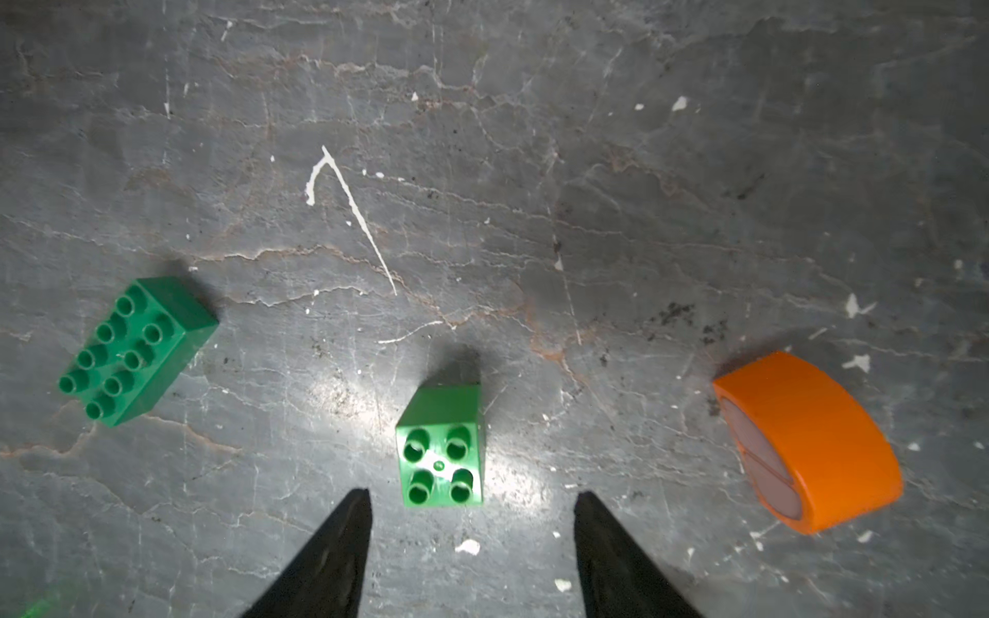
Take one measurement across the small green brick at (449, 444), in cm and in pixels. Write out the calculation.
Actual size: about 3.3 cm
Edges: (396, 447), (480, 443)
Size in pixels = sqrt((480 - 396)^2 + (447 - 443)^2) = 84 px
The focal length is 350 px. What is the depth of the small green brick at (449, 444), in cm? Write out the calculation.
Depth = focal length * actual size / size in pixels = 350 * 3.3 / 84 = 13.8 cm
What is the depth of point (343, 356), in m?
0.170
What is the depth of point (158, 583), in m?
0.197
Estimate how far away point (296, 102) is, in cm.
15.5
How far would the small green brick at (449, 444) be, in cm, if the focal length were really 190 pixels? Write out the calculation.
Depth = focal length * actual size / size in pixels = 190 * 3.3 / 84 = 7.5 cm
